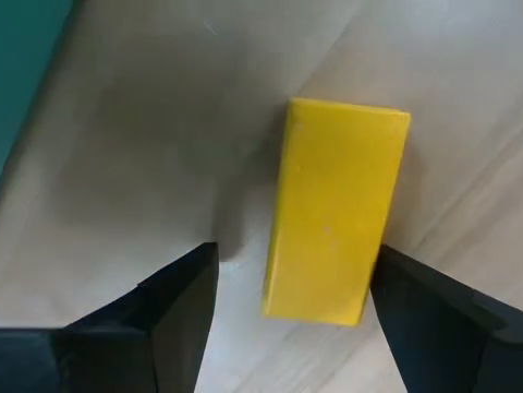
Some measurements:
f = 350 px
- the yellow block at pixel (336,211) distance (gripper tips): 1.0 inches.
